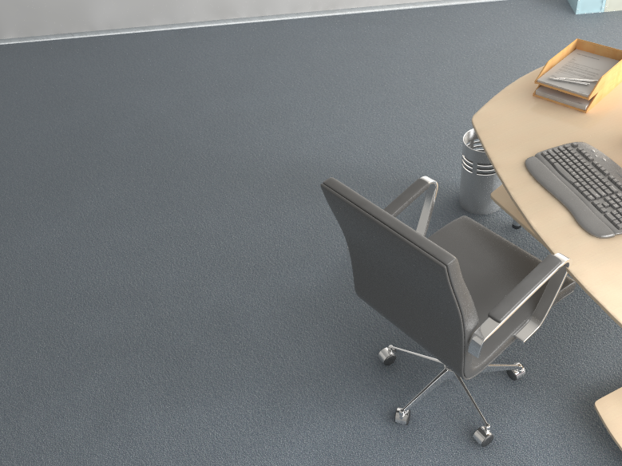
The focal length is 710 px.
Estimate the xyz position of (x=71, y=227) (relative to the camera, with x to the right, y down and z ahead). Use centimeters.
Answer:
(-126, -3, 368)

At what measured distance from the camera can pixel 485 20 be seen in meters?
4.96

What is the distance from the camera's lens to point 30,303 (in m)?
3.29

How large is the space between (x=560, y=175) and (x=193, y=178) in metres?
2.10

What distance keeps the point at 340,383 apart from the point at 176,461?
693 mm

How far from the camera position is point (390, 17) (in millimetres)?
5133

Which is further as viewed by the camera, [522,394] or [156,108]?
[156,108]

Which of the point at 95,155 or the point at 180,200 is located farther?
the point at 95,155

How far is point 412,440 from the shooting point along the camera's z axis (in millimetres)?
2568

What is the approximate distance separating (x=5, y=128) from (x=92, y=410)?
8.05 ft

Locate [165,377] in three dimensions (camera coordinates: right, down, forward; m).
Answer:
(-0.60, 0.59, 2.89)

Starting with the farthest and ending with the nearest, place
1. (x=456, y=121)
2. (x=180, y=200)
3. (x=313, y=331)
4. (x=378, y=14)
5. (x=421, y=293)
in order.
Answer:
1. (x=378, y=14)
2. (x=456, y=121)
3. (x=180, y=200)
4. (x=313, y=331)
5. (x=421, y=293)

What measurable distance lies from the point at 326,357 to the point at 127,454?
0.86 m

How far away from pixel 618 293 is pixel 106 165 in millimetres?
2956

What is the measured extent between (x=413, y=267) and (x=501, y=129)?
3.32 ft

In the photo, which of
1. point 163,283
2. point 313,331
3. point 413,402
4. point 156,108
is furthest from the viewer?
point 156,108

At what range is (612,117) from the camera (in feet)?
8.81

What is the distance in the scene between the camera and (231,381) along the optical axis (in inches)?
112

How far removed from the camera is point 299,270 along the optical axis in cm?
328

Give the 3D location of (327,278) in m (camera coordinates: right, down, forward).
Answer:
(0.08, 0.21, 3.22)

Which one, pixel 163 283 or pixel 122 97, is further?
pixel 122 97

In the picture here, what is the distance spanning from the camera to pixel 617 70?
9.11ft

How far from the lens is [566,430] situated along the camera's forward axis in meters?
2.54
